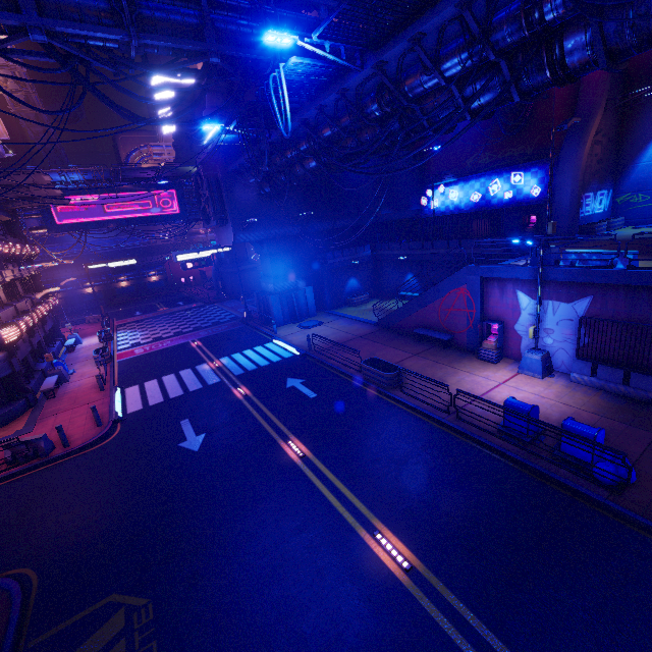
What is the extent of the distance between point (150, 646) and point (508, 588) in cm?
758

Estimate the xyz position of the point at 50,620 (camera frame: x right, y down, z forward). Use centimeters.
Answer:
(-635, 680, 752)

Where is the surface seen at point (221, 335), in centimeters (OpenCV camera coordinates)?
(-903, 84, 2820)

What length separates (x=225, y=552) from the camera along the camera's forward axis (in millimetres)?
8555

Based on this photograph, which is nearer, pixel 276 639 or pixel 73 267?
pixel 276 639

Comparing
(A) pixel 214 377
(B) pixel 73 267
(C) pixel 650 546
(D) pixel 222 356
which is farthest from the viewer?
(B) pixel 73 267

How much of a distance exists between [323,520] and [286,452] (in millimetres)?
3366

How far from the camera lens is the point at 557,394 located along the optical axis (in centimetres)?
1291

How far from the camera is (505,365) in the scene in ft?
51.9

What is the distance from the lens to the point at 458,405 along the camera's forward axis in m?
13.1

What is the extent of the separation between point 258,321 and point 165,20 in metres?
20.6

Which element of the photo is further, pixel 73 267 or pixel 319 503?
pixel 73 267

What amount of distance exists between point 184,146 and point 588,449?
47150 mm

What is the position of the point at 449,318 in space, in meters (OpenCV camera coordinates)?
(7.04, -0.43, 18.53)

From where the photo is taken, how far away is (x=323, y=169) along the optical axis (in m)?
17.3

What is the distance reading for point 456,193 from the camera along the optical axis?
29797 millimetres

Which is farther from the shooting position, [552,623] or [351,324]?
[351,324]

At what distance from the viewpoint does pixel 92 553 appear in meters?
9.08

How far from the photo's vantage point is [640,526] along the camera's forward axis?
770 cm

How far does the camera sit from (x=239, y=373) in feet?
64.9

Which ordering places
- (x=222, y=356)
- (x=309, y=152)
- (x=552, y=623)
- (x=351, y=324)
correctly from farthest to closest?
(x=351, y=324), (x=222, y=356), (x=309, y=152), (x=552, y=623)

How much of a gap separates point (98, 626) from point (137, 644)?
120cm

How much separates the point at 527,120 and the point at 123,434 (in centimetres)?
3240
